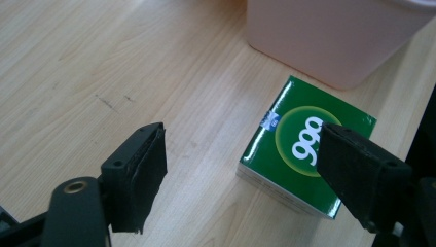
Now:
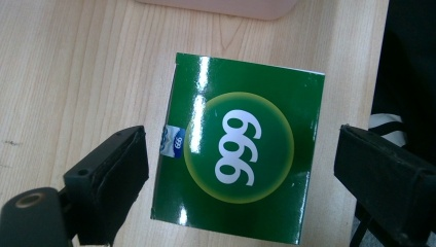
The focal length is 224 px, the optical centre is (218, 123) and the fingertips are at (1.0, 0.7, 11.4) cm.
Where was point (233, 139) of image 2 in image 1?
[310, 133]
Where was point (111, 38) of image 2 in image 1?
[225, 61]
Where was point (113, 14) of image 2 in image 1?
[232, 48]
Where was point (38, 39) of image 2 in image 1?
[178, 45]
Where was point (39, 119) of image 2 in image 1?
[154, 91]
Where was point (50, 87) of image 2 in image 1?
[171, 75]
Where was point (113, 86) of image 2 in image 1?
[213, 90]
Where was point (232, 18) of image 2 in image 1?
[311, 78]
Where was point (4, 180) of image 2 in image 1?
[110, 120]
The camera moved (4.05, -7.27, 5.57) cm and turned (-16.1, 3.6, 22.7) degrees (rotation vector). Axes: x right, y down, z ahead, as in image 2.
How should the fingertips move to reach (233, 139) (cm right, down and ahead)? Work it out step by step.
Match in image 1: (310, 133)
Lens distortion: small
Corrected for the turn = (310, 133) rotated by (16.1, -3.6, -22.7) degrees = (282, 36)
Shift in y = 36 − 139 = -103 px
Pixels from centre = 36 − 123 = -87 px
Depth = (focal length × move down − pixels from centre × move ahead) ÷ shift = (224 × (-7.27) − (-87) × 5.57) ÷ (-103) = (-1628.48 − (-484.59)) ÷ (-103) = -1143.89 ÷ (-103) = 11.1 cm
Right of the camera = (x − centre x) × depth ÷ focal length = (233 − 218) × 11.1 ÷ 224 = 0.7 cm
Down from the camera = (y − centre y) × depth ÷ focal length = (139 − 123) × 11.1 ÷ 224 = 0.8 cm
From the fingertips = (right, down, depth) − fingertips = (0.7, 0.8, 11.1) − (1.0, 0.7, 11.4) = (-0.3, 0.1, -0.3) cm
Between the fingers? yes
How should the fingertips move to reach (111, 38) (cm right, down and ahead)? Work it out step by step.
Match in image 1: (225, 61)
Lens distortion: small
Corrected for the turn = (225, 61) rotated by (16.1, -3.6, -22.7) degrees = (170, -8)
Shift in x = 170 − 111 = 59 px
Pixels from centre = 170 − 218 = -48 px
Depth = (focal length × move right − pixels from centre × move ahead) ÷ shift = (224 × 4.05 − (-48) × 5.57) ÷ 59 = (907.2 − (-267.36)) ÷ 59 = 1174.56 ÷ 59 = 19.9 cm
Right of the camera = (x − centre x) × depth ÷ focal length = (111 − 218) × 19.9 ÷ 224 = -9.5 cm
Down from the camera = (y − centre y) × depth ÷ focal length = (38 − 123) × 19.9 ÷ 224 = -7.6 cm
From the fingertips = (right, down, depth) − fingertips = (-9.5, -7.6, 19.9) − (1.0, 0.7, 11.4) = (-10.5, -8.3, 8.5) cm
Between the fingers? no
